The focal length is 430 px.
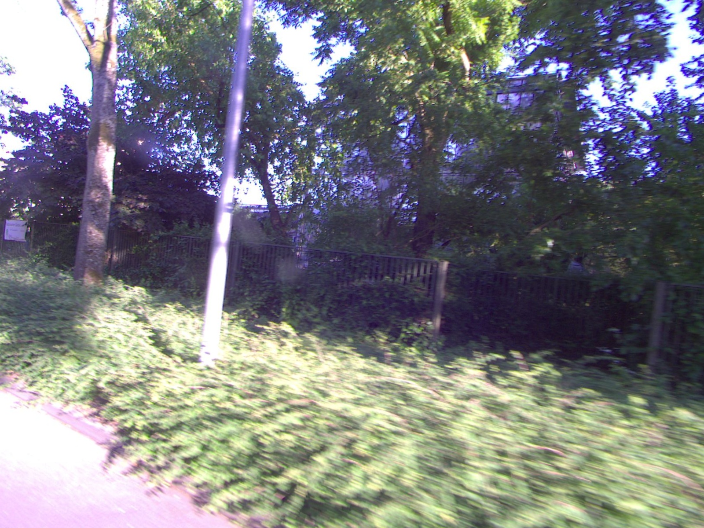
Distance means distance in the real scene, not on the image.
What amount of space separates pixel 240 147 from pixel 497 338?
7004 millimetres

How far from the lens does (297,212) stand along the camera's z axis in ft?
48.6

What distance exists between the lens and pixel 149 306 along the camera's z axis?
5.33m

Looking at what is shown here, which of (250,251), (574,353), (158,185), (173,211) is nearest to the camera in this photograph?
(574,353)

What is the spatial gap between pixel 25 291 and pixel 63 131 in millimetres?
11415

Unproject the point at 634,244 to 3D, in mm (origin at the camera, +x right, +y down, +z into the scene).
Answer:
(4126, -261, 6488)

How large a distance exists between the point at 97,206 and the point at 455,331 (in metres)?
6.28

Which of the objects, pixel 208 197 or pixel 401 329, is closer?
pixel 401 329

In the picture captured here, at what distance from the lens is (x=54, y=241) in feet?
47.9

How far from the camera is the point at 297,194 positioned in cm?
1436

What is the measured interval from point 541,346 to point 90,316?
7.82 m

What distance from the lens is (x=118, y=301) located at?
5577mm

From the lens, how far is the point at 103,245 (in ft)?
21.4

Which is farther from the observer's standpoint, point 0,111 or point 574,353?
point 0,111

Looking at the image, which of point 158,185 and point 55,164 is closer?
point 55,164

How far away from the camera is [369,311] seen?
27.8ft

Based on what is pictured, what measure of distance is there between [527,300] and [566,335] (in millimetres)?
1006

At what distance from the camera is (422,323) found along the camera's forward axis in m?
8.53

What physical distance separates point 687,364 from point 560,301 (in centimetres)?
346

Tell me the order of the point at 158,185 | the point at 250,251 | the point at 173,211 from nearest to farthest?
1. the point at 250,251
2. the point at 173,211
3. the point at 158,185

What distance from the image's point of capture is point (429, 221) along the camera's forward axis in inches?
566

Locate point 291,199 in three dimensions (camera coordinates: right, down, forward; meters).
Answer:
(-2.34, -2.40, 16.67)

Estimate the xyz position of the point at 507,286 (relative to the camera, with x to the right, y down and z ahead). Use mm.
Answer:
(3348, 465, 9465)
